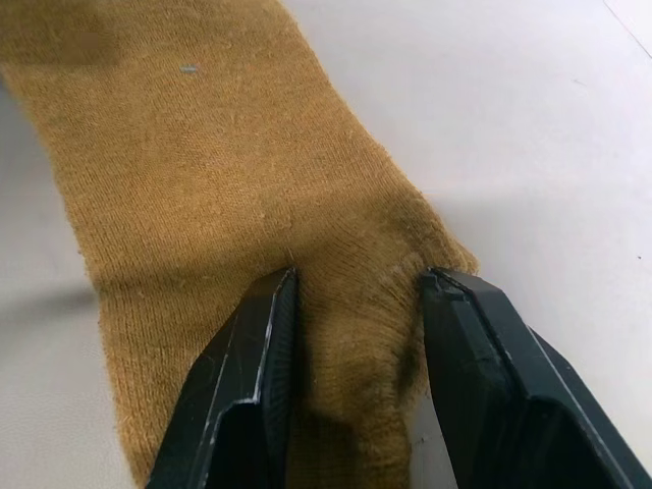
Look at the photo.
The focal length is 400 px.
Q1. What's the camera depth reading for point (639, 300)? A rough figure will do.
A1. ~12 cm

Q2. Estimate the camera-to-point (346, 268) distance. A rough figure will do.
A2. ~9 cm

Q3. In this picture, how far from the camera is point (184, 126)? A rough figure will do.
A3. ~11 cm

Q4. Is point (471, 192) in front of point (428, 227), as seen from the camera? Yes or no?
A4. no

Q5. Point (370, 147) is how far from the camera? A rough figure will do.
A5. ~11 cm

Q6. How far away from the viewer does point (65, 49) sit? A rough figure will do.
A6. ~11 cm

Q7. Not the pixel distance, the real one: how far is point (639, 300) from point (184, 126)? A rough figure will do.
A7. ~15 cm

